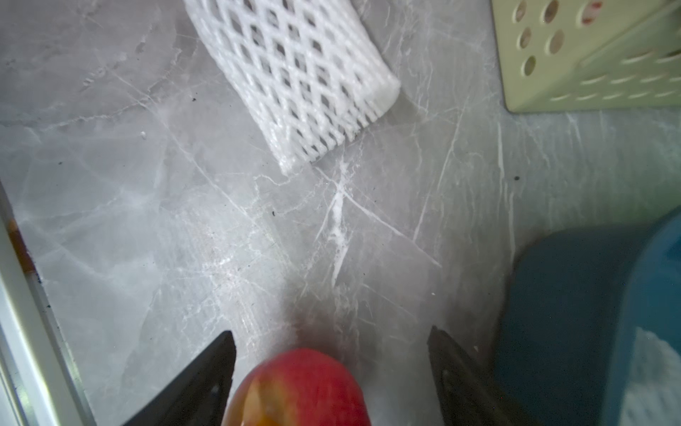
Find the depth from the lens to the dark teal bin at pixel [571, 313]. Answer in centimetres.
8.8 cm.
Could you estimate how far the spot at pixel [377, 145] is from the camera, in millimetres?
The depth is 148 mm.
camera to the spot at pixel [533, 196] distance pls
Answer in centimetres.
I'd estimate 14.6 cm.
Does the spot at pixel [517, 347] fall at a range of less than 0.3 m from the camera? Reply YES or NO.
YES.
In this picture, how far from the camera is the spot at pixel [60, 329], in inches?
Estimated at 5.3 in.
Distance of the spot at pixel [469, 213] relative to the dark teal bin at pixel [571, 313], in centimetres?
Around 6.6 cm.
